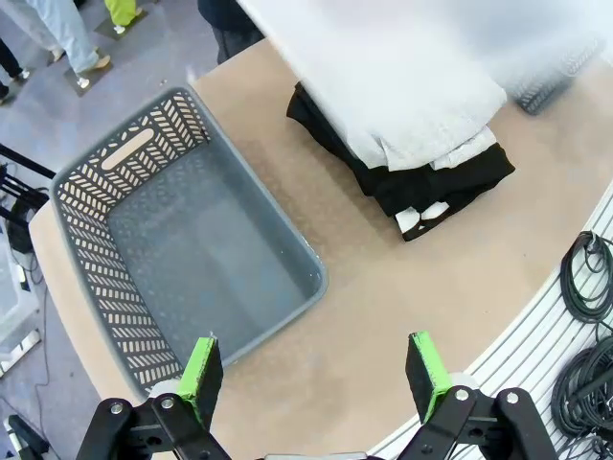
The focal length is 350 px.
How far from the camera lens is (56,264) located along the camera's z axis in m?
0.454

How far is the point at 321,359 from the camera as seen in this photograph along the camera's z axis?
0.402 meters

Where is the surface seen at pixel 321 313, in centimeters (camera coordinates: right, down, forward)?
(1.9, 10.2, 41.7)

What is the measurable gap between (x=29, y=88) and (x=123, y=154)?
242.8 cm

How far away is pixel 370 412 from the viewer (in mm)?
380

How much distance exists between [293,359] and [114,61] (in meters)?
2.141

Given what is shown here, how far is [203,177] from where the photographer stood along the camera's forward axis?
0.470 m

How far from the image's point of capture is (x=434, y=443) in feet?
0.241

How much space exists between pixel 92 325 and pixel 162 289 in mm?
133

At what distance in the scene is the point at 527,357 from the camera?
0.507 metres

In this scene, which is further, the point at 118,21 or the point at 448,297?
the point at 118,21

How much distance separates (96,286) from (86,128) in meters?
1.728

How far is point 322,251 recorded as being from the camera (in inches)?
17.27

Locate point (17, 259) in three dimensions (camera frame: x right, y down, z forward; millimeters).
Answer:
(-1564, 154, 1403)

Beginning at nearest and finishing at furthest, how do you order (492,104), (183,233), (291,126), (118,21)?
(492,104)
(183,233)
(291,126)
(118,21)

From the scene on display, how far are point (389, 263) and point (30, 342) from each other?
1769mm

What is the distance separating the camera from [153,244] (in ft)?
1.474

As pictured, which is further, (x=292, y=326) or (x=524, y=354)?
(x=524, y=354)

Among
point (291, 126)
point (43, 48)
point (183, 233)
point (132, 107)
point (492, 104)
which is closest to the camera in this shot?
point (492, 104)

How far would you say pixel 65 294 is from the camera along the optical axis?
1.443ft

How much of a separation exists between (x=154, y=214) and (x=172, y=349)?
0.622ft

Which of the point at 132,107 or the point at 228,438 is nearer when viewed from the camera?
the point at 228,438

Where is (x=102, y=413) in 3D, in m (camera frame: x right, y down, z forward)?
(-0.060, 0.054, 0.079)
